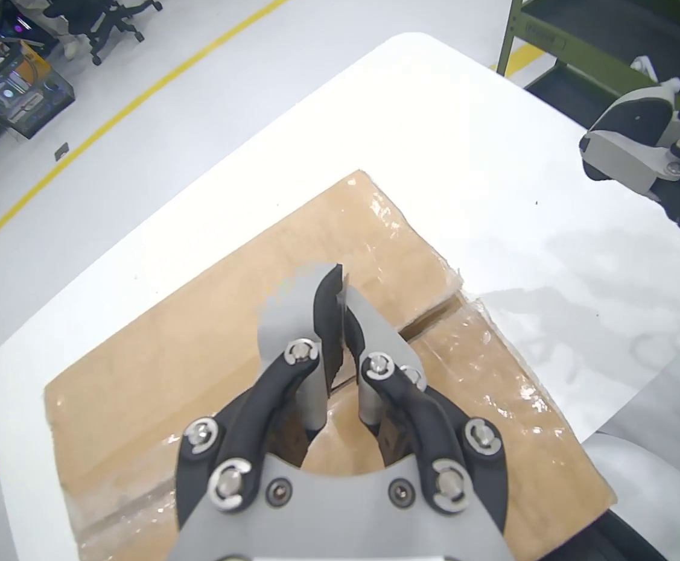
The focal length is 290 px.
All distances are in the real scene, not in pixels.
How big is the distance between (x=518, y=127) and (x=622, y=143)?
10.69 inches

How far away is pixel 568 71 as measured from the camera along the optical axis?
99.0cm

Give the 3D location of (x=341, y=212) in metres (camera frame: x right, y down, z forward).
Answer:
(0.001, -0.047, 0.202)

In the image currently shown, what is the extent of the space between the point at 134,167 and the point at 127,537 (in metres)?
1.873

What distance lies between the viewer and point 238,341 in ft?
0.614

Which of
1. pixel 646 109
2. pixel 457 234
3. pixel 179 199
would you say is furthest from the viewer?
pixel 179 199

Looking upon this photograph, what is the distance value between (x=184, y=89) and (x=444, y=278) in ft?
7.060

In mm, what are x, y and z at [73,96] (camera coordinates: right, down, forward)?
(-1962, -1356, 1996)

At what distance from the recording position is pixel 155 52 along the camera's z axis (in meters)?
1.936

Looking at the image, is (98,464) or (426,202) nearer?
(98,464)

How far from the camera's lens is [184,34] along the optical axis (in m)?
1.934

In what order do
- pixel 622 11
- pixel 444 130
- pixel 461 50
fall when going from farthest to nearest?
pixel 461 50, pixel 622 11, pixel 444 130

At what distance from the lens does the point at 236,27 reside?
181.8cm

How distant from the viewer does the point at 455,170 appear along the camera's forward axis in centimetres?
38.2

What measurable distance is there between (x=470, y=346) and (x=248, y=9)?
262.6 cm

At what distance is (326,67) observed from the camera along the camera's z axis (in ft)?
4.920

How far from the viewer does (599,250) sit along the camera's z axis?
12.11 inches

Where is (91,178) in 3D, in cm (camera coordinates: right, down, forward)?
(-143.3, -59.0, 160.6)

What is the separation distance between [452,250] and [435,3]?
1.928m

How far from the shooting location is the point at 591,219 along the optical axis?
0.320m

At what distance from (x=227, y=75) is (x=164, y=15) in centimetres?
120.6

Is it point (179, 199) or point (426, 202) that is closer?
point (426, 202)

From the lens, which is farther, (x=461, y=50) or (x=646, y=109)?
(x=461, y=50)
